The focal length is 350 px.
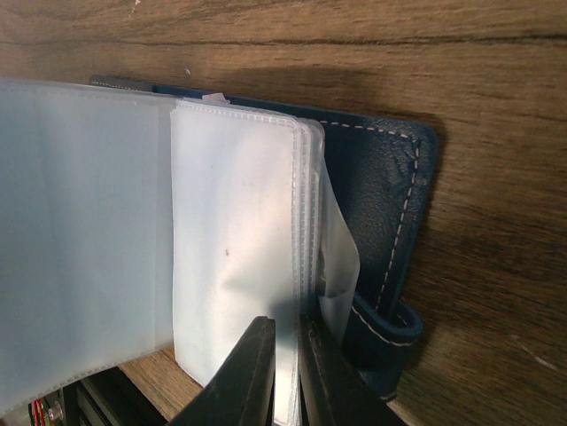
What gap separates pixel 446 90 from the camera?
6.9 cm

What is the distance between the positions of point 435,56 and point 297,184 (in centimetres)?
3.8

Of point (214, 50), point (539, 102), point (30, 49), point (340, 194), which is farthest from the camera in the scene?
point (30, 49)

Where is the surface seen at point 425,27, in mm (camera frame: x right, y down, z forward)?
(29, -38, 70)

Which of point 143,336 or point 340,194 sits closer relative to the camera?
point 340,194

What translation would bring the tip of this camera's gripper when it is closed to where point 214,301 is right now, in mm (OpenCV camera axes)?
(-22, -7, 11)

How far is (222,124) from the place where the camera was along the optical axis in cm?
8.7

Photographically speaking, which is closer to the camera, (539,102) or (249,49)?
(539,102)

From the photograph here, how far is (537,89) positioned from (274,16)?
0.215ft

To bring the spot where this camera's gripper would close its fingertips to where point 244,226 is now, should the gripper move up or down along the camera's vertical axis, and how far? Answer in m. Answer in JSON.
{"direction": "up", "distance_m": 0.031}

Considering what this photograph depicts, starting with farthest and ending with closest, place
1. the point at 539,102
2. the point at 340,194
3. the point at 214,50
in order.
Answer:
the point at 214,50 → the point at 340,194 → the point at 539,102

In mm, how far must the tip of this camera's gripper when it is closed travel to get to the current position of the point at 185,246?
44

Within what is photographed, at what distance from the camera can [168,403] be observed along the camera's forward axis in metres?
0.173

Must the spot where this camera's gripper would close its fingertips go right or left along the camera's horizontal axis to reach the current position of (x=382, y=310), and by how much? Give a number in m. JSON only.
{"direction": "right", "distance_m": 0.022}

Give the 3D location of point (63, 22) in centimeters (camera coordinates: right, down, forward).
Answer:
(-11.5, -10.0, 17.9)

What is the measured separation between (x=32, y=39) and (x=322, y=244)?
0.781 feet

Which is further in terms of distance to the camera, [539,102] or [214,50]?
[214,50]

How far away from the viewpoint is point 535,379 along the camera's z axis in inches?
2.66

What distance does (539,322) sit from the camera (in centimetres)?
6.6

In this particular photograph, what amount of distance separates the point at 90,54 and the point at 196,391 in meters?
0.166

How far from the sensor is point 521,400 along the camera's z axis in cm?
7.0

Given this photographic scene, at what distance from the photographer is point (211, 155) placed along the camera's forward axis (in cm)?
9.2

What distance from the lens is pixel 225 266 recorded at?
0.099m

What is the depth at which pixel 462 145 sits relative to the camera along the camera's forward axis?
6.9 centimetres

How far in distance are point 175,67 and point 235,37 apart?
32 mm

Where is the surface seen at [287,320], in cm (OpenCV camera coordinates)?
(0.1, 2.7, 8.7)

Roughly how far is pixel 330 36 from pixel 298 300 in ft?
0.211
